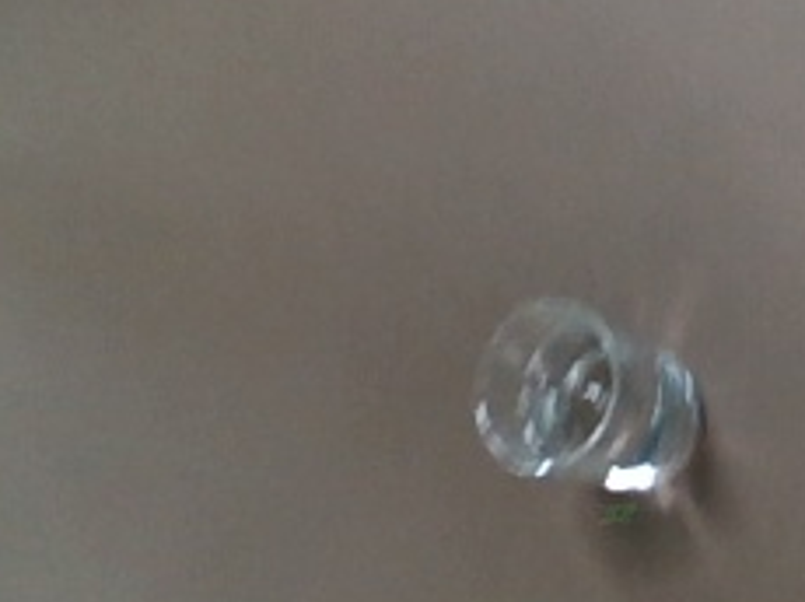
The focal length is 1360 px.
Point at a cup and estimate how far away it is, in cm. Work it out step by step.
Pixel: (575, 400)
Edges: (551, 476), (622, 335)
Span in the image = √((622 − 551)² + (476 − 335)²) = 158 px
Actual span ≈ 5.2 cm
Distance = focal length × actual span ÷ span in the image = 1360 × 5.2 ÷ 158 = 44.8 cm
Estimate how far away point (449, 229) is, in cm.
48.9
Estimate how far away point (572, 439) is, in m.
0.418
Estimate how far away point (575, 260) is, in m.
0.457
